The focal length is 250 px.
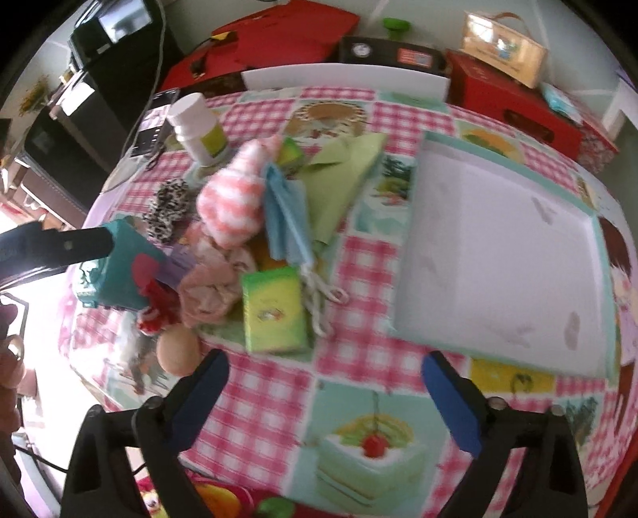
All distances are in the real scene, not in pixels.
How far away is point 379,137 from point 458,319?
8.80 inches

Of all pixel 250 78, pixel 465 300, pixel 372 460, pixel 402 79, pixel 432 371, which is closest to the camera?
pixel 432 371

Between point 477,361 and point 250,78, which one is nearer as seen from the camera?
point 477,361

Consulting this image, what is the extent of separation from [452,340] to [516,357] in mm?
71

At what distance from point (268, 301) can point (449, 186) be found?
0.711 ft

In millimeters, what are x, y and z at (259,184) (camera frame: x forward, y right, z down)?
(175, -49, -74)

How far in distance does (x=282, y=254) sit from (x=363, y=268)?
0.227 feet

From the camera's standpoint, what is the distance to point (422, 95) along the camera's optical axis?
32.0 cm

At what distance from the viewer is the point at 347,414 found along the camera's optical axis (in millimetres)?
168

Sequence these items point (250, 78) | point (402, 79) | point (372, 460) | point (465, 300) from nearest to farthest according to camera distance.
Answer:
point (372, 460) → point (465, 300) → point (402, 79) → point (250, 78)

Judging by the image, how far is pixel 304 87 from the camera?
1.072 feet

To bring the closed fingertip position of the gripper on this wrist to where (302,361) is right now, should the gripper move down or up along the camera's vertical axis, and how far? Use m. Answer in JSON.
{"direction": "down", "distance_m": 0.028}

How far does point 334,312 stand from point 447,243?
0.122m

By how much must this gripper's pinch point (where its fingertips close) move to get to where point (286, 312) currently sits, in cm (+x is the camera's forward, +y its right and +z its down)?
(5.0, -2.8, -1.3)

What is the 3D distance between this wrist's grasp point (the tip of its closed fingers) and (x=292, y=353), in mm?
71

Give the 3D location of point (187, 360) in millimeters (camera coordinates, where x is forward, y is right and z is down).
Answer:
(185, -120, 70)

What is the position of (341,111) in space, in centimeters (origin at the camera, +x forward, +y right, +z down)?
(29.1, 2.6, -24.4)

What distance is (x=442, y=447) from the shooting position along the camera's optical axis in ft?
0.480

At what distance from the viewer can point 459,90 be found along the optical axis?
32.4cm

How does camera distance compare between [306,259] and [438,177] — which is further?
[438,177]

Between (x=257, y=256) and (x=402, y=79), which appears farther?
(x=402, y=79)

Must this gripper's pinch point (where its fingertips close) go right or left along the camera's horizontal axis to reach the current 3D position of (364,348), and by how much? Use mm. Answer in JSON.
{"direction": "right", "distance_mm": 31}

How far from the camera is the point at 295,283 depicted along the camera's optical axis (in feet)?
0.609

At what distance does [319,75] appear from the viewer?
1.105 ft

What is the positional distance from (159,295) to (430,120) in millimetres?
398

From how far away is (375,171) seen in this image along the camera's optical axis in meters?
0.246

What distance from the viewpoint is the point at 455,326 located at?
7.02 inches
